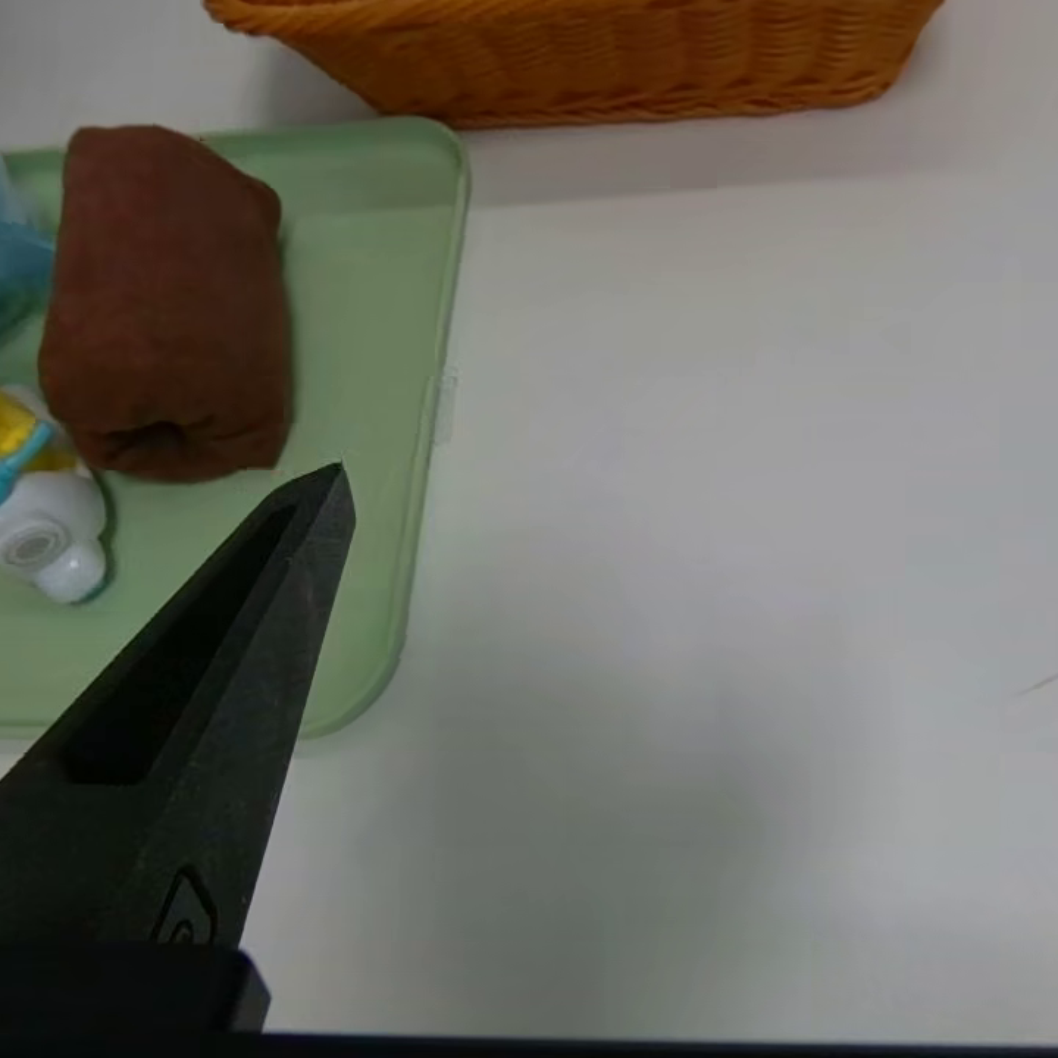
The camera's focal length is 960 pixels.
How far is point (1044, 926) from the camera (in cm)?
25.2
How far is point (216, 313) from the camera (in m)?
0.317
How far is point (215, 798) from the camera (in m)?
0.080
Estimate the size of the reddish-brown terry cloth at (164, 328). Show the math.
True size: about 12.5 cm
Edge pixels: (164, 130), (164, 479)
Size in the image = 479 - 130 = 349 px
